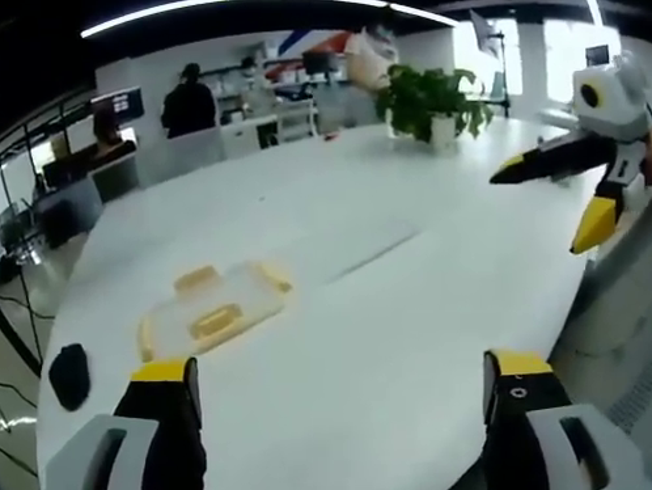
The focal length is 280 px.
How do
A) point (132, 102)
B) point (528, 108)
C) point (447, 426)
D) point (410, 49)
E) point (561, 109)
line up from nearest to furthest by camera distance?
1. point (447, 426)
2. point (132, 102)
3. point (561, 109)
4. point (528, 108)
5. point (410, 49)

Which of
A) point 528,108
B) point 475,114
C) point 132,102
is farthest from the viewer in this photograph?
point 528,108

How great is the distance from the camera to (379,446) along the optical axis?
0.166 metres

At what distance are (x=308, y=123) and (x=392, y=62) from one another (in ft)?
5.595

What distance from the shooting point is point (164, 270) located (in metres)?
0.418

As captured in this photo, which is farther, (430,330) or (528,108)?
(528,108)

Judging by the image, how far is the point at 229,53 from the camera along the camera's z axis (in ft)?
12.138

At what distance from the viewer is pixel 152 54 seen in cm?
309.1

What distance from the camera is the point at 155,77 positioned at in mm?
3303

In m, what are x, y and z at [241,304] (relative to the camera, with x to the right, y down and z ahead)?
(-0.102, 0.072, 0.320)

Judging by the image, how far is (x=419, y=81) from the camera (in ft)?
2.304

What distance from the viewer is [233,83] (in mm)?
3874

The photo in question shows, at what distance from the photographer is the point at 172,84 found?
3480 millimetres

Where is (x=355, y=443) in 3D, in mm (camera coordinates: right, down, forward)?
(20, 151, 171)

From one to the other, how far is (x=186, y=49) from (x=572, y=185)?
201.95 inches

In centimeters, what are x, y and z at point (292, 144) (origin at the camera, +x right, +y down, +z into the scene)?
(-15.3, -44.5, 118.1)

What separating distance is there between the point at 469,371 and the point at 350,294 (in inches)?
6.35

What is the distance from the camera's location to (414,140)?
99.3cm

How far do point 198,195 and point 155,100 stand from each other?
4.238 m

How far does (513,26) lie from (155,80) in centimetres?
655.5

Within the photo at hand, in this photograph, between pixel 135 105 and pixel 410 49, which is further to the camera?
pixel 410 49

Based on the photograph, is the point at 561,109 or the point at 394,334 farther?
the point at 561,109

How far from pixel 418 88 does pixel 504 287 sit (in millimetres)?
665
